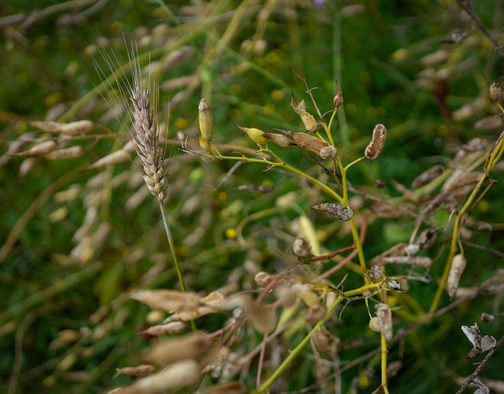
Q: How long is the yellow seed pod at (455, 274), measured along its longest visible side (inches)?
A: Approximately 1.1 in.
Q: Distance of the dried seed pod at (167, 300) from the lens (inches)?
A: The camera is 11.2 in from the dried seed pod at (167, 300).
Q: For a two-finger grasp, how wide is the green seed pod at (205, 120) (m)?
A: 0.008 m or so.
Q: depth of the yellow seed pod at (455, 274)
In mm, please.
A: 369 mm.
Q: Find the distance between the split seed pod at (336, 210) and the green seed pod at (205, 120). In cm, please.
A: Around 9.0 cm.
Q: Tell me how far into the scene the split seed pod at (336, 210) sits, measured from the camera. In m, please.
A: 0.317 m, roughly.
